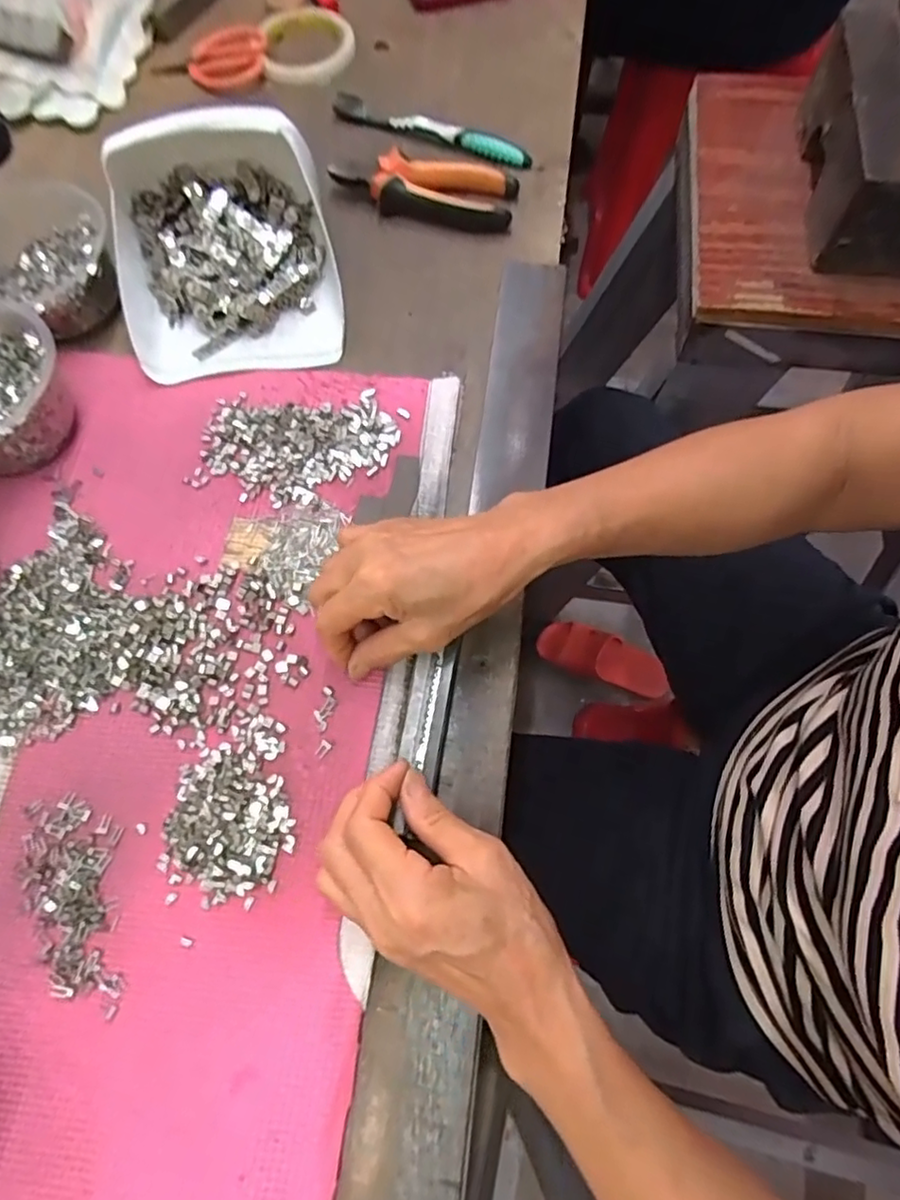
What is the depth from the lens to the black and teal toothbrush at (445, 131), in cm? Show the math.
Edge pixels: (333, 103), (532, 159)
True size parallel to the image plane ≈ 17.9 cm
Size in the image = √((532 - 333)² + (159 - 103)²) = 207 px
Focal length ≈ 620 px
Distance = focal length · true size / size in the image = 620 · 17.9 / 207 = 53.6 cm
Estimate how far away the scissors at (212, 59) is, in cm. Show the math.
Edge pixels: (156, 72), (267, 43)
True size parallel to the image plane ≈ 10.8 cm
Size in the image = √((267 - 156)² + (72 - 43)²) = 115 px
Distance = focal length · true size / size in the image = 620 · 10.8 / 115 = 58.2 cm
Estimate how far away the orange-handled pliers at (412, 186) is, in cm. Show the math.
Edge pixels: (330, 165), (515, 201)
True size parallel to the image plane ≈ 15.4 cm
Size in the image = √((515 - 330)² + (201 - 165)²) = 188 px
Distance = focal length · true size / size in the image = 620 · 15.4 / 188 = 50.8 cm
